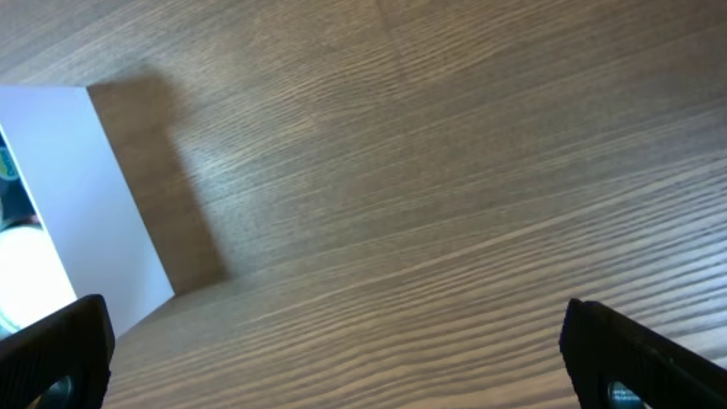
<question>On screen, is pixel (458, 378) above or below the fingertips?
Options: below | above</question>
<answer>below</answer>
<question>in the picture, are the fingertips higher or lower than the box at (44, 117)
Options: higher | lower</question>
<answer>lower</answer>
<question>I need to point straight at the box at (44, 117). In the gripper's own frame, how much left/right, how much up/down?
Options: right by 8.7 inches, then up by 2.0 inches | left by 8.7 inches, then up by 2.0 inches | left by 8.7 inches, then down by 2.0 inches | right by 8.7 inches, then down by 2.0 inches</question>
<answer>left by 8.7 inches, then down by 2.0 inches</answer>
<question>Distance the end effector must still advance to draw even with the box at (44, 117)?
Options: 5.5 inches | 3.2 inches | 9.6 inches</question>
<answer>9.6 inches</answer>
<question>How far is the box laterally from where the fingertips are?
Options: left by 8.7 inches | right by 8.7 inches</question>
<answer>left by 8.7 inches</answer>
